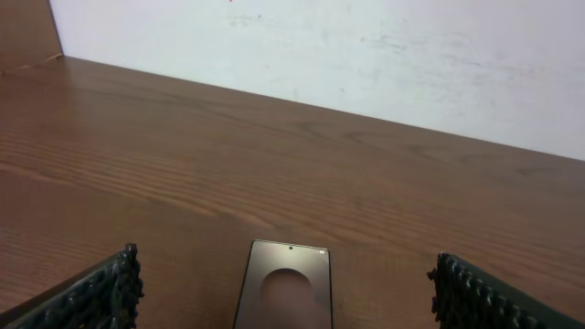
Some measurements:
the phone at pixel (285, 295) along-axis distance ahead of gripper (mm) = 105
EE-frame vertical error the phone at pixel (285, 295) (mm) = down by 137
the phone at pixel (285, 295) side-to-side offset from the gripper axis (mm) = left by 7
